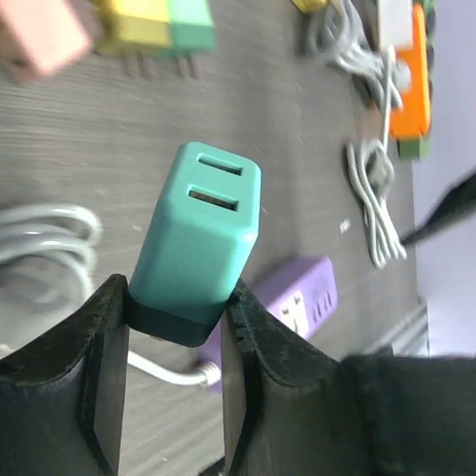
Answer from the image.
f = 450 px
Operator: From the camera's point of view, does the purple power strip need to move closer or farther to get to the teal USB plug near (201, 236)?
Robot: closer
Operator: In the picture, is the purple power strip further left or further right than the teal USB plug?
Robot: right
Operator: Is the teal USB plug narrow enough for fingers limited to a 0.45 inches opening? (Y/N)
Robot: N
